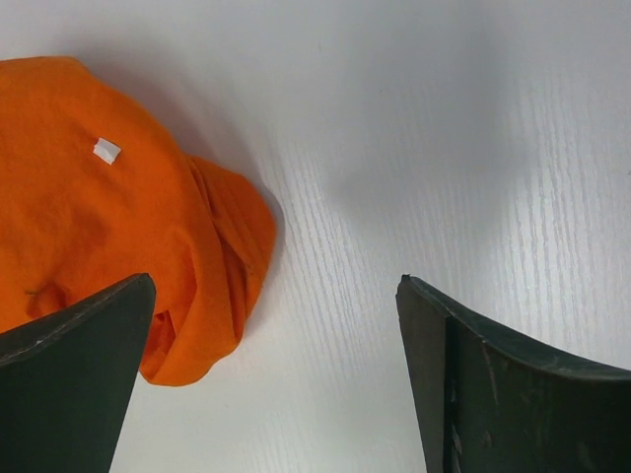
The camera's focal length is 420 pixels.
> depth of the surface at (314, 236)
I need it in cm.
about 22.8 centimetres
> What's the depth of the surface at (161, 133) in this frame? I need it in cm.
about 20.3 centimetres
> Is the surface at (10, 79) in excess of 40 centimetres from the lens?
no
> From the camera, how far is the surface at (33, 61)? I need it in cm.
about 20.7 centimetres
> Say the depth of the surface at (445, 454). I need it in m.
about 0.102 metres
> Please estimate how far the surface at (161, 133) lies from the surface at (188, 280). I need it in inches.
about 2.9 inches
